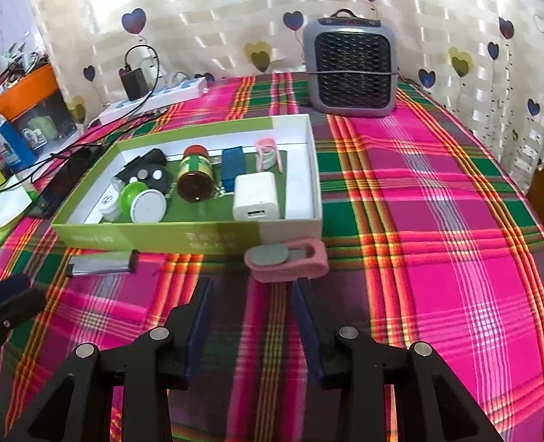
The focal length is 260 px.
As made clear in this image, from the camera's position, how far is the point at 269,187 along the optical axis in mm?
189

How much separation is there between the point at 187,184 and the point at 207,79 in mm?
433

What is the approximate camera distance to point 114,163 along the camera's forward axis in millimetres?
269

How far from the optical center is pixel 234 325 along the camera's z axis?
0.14 m

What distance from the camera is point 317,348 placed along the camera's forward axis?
0.246 ft

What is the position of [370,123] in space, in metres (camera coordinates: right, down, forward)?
(0.126, -0.122, 0.288)

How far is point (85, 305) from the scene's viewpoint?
154 millimetres

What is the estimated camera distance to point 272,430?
0.10 m

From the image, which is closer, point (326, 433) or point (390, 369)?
point (390, 369)

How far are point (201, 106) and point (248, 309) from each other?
1.225ft

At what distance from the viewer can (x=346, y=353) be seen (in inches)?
2.83

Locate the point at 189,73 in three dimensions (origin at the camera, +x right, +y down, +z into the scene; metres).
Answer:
(-0.185, -0.343, 0.494)

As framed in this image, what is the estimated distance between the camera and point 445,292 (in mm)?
134

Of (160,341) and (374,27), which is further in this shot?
(374,27)

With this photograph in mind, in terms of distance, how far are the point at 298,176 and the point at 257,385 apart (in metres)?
0.17

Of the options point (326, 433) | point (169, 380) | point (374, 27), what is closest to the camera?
point (169, 380)

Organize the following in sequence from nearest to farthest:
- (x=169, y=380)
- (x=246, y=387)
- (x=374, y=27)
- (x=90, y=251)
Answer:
(x=169, y=380) < (x=246, y=387) < (x=90, y=251) < (x=374, y=27)

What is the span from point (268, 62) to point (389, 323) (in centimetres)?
53.9

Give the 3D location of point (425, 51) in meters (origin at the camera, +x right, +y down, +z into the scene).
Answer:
(0.335, -0.353, 0.376)

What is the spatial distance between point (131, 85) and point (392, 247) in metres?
0.55

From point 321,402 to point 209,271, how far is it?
0.11 m

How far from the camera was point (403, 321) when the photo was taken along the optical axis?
12.8 cm
